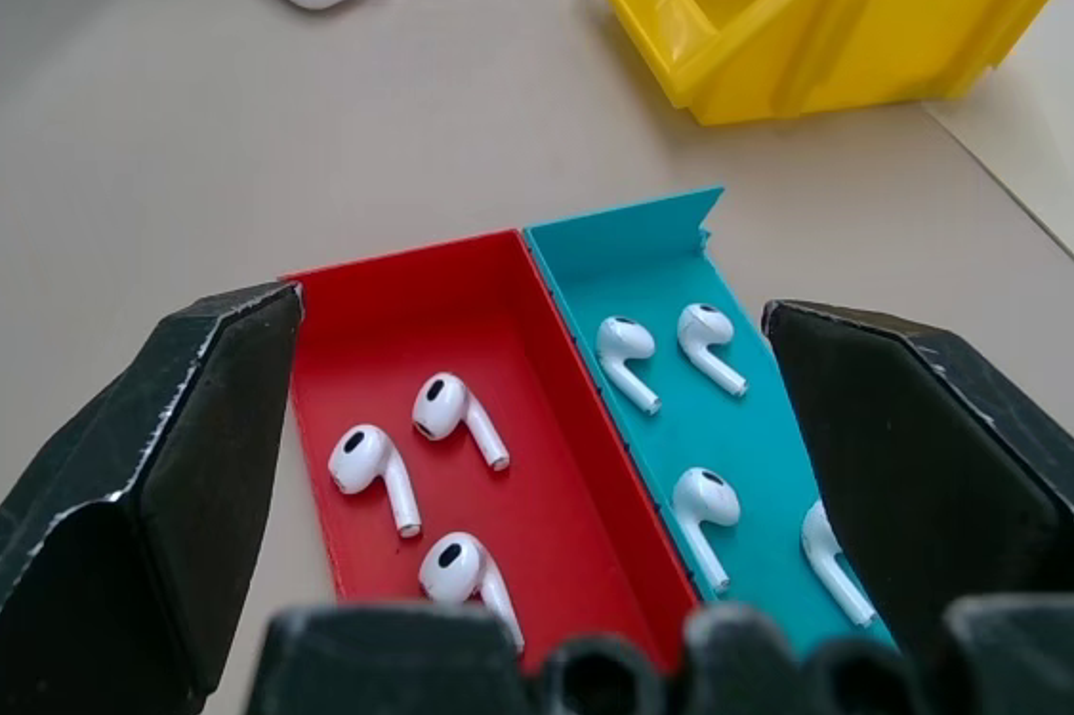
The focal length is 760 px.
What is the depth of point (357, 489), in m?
0.196
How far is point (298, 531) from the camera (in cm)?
19.7
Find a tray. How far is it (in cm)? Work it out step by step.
Pixel: (567, 523)
Endpoints: (319, 510), (618, 439)
Size in the image = √((618 − 319)² + (510 − 439)²) = 307 px
Actual size ≈ 8.0 cm
Distance = focal length × actual size / size in the image = 760 × 8.0 / 307 = 19.8 cm
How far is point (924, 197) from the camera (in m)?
0.301
